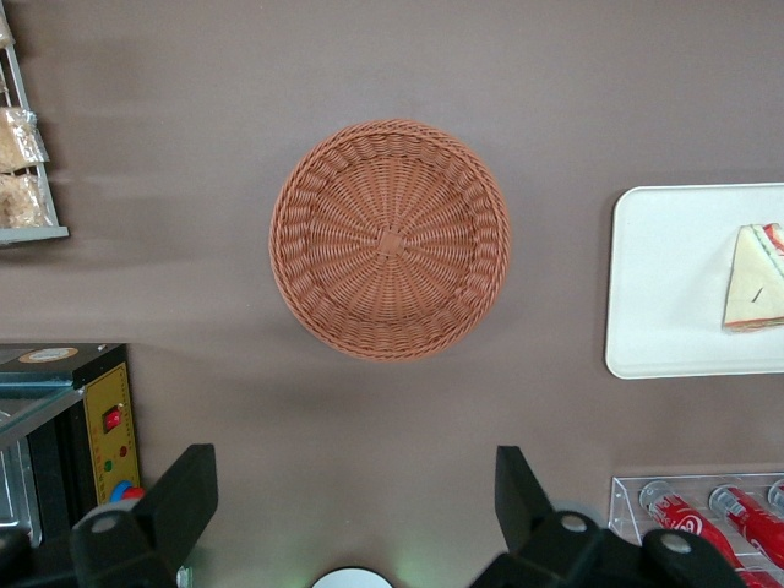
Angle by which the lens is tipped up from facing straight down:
10 degrees
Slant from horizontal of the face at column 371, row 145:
58 degrees
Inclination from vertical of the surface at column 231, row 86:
90 degrees
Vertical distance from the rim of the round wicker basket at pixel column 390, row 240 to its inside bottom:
1.8 inches
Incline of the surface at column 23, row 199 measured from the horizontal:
19 degrees
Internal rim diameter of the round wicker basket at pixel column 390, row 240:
10.8 inches
